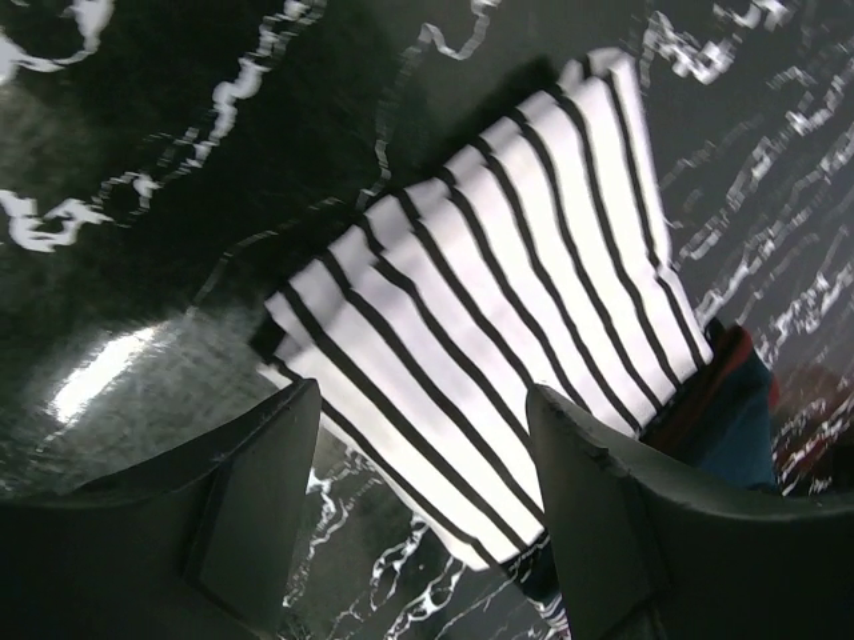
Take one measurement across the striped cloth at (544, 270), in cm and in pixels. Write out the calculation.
True span ≈ 17.6 cm
Edge pixels: (367, 455), (650, 161)
Span in pixels = √((650 − 367)² + (455 − 161)²) = 408 px
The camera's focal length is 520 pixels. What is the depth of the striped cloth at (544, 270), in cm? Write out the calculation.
Distance from the camera = focal length × true span ÷ span in pixels = 520 × 17.6 ÷ 408 = 22.4 cm
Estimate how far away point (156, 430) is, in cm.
18.6
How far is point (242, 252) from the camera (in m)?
0.179
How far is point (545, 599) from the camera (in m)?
0.376
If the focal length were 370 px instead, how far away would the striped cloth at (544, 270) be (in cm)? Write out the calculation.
Distance from the camera = focal length × true span ÷ span in pixels = 370 × 17.6 ÷ 408 = 16.0 cm
